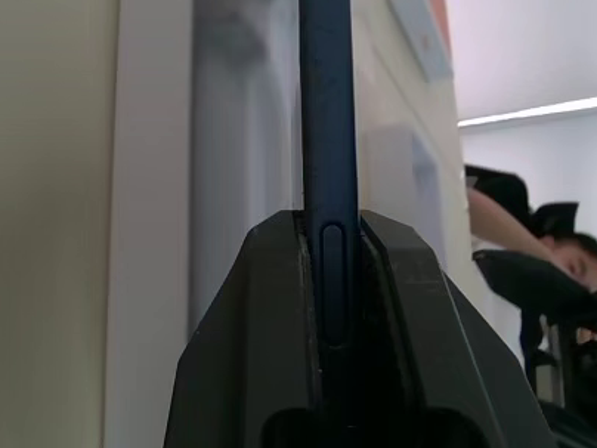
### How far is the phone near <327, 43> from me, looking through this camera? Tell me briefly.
Depth: 8.8 centimeters.

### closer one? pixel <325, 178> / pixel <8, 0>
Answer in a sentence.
Pixel <325, 178> is the nearer one.

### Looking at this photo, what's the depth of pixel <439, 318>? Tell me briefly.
Roughly 6.7 centimeters from the viewpoint.

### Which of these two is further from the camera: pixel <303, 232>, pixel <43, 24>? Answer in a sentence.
I'd go with pixel <43, 24>.

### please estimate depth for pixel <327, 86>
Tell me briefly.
About 8.7 centimeters from the camera.

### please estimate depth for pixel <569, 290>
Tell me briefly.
Estimated at 26.7 centimeters.

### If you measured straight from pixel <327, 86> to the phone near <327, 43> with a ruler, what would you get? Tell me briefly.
About 0.7 centimeters apart.

